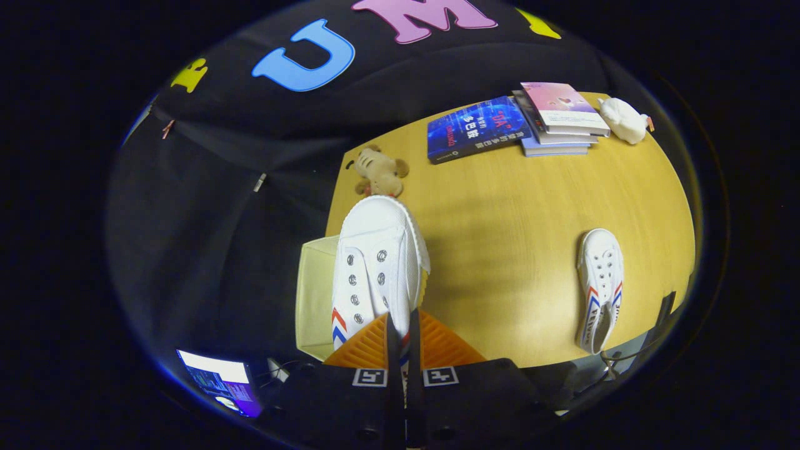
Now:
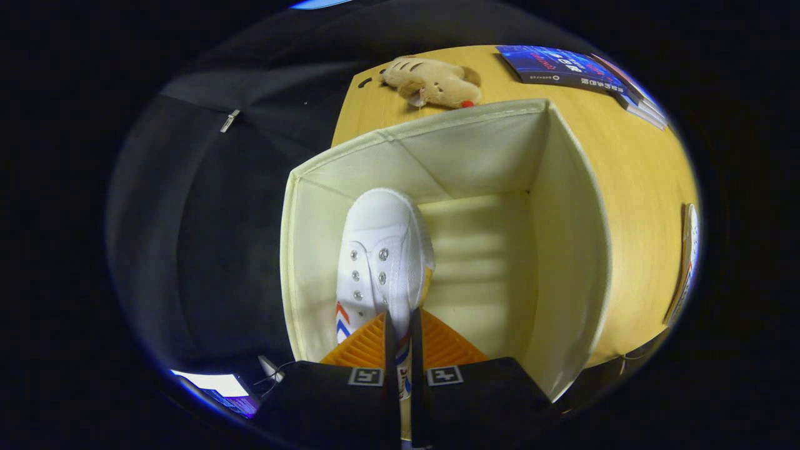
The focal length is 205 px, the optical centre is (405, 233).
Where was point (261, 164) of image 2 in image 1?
[284, 219]
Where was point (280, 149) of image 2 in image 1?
[299, 208]
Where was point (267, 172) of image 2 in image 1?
[289, 225]
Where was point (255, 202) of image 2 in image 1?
[281, 246]
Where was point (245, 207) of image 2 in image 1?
[273, 249]
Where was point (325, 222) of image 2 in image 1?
[315, 263]
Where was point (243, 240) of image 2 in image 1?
[271, 272]
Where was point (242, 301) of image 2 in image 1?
[265, 314]
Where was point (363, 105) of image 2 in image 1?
[347, 186]
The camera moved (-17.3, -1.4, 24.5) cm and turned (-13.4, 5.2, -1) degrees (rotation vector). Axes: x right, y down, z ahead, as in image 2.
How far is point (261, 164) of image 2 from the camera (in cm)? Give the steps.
In image 1: (284, 219)
Lens distortion: too large to triangulate
Depth by eye: about 55.9 cm
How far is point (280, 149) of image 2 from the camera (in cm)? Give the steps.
In image 1: (299, 208)
Lens distortion: too large to triangulate
Depth by eye: about 60.4 cm
